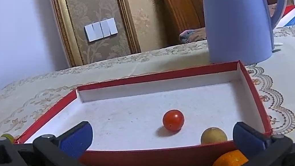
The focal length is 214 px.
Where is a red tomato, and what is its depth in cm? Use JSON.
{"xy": [173, 120], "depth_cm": 24.9}
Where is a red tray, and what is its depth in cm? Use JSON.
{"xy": [157, 159], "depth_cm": 19.1}
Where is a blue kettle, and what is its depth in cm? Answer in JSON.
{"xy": [237, 10], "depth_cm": 39.6}
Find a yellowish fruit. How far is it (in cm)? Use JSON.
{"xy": [214, 135], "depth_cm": 19.7}
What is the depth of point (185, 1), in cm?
134.0
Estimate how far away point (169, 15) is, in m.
1.319
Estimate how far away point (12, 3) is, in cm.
88.2
